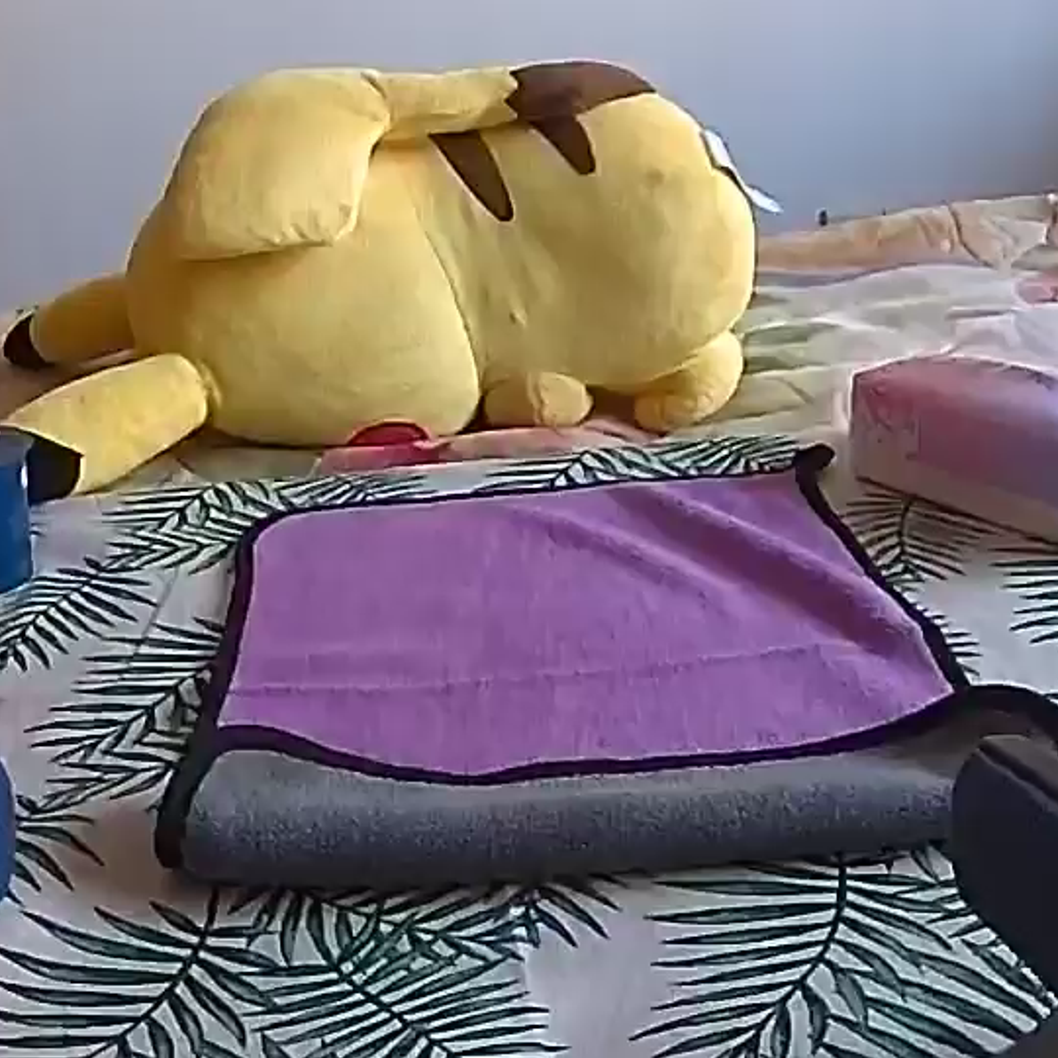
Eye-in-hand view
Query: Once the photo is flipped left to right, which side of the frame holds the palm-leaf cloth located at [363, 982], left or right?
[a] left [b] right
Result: [b]
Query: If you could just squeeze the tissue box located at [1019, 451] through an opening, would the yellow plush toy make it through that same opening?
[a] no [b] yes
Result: [a]
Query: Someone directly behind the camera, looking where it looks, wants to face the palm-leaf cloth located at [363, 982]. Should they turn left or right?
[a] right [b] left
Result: [b]
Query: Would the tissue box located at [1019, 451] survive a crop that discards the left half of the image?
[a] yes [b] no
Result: [a]
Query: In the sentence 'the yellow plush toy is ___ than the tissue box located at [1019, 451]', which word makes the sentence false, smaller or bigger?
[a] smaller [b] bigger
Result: [a]
